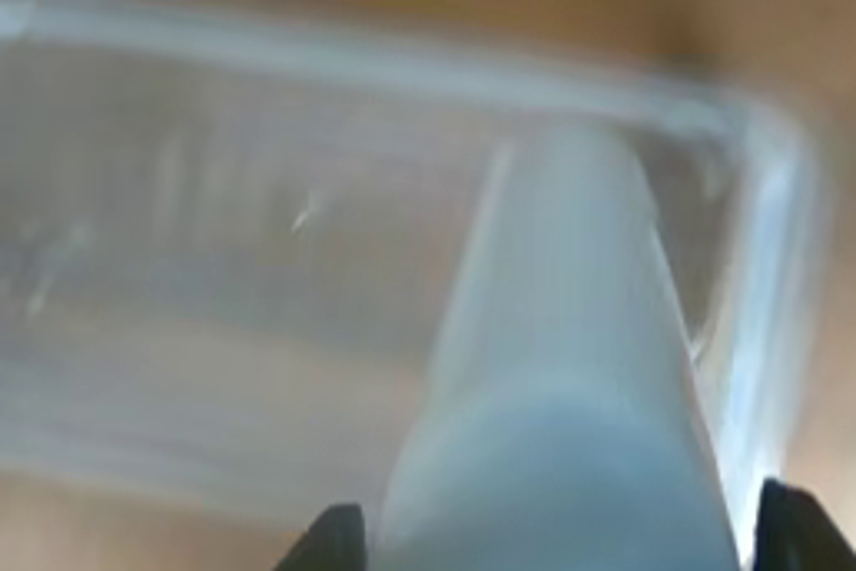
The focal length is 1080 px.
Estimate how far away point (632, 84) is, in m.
0.368
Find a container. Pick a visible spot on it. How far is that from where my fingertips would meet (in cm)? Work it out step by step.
Where the fingertips would meet: pixel (509, 564), depth ≈ 9.5 cm
Container: pixel (81, 210), depth ≈ 40.7 cm
Ahead = object depth - fingertip depth = 40.7 - 9.5 = 31.2 cm
Right of the fingertips ≈ -16.3 cm
Down from the fingertips ≈ -1.9 cm
Straight-line distance = √(ahead² + right² + down²) = √(31.2² + (-16.3)² + (-1.9)²) = 35.3 cm
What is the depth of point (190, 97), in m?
0.393
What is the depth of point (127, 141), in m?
0.400
